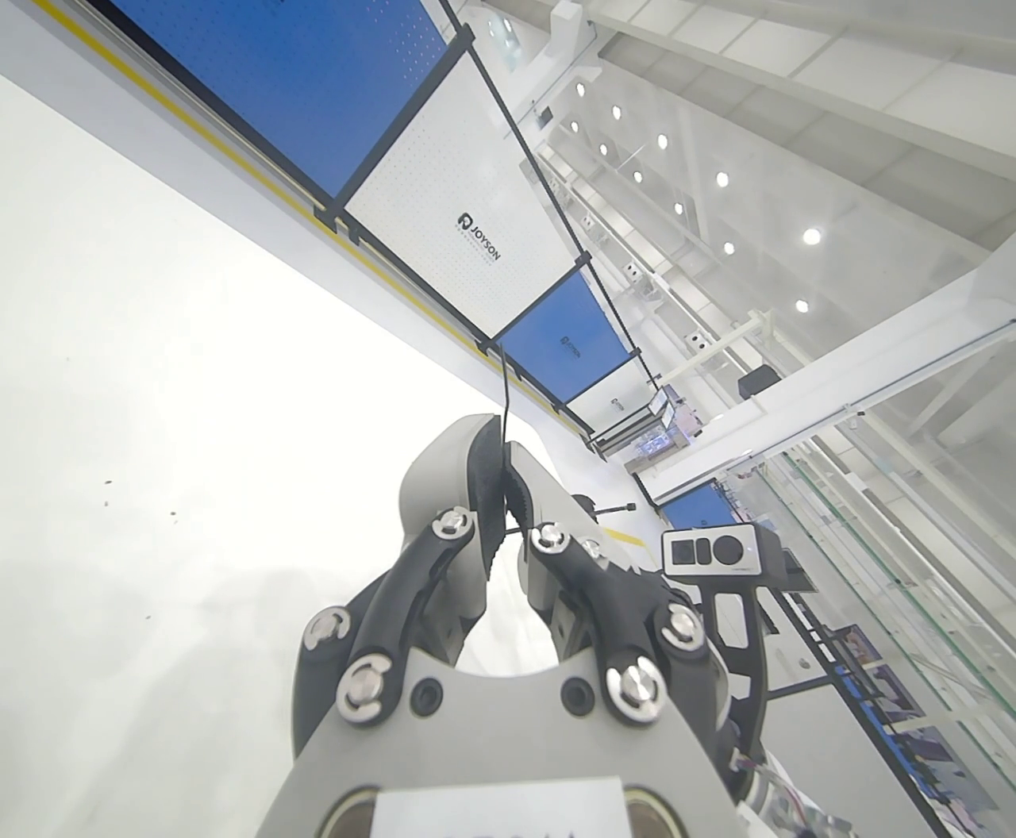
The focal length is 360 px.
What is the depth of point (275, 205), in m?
1.561
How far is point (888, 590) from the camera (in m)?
3.517
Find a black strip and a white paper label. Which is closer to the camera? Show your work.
Black strip: pixel (463, 36), depth ≈ 143.0 cm
White paper label: pixel (556, 807), depth ≈ 4.8 cm
Comparison: 4.8 < 143.0
Closer: white paper label
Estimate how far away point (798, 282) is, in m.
3.609
